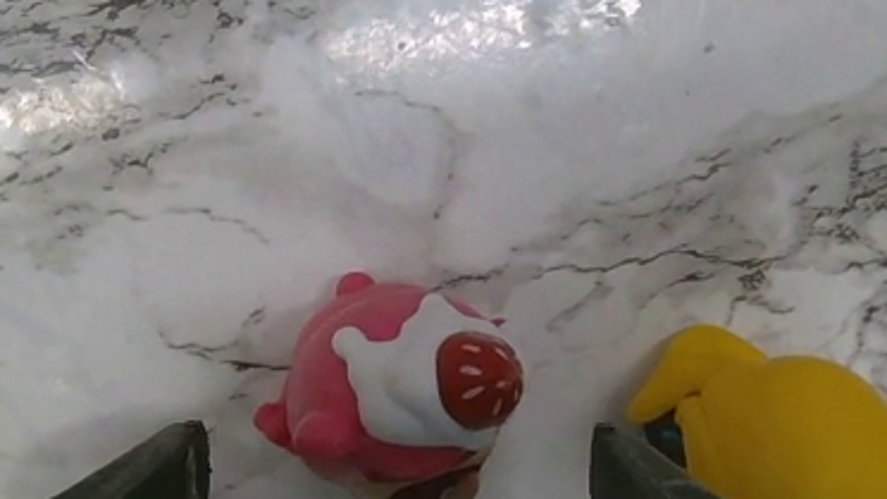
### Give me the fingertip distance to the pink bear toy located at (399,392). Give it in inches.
The gap is 0.9 inches.

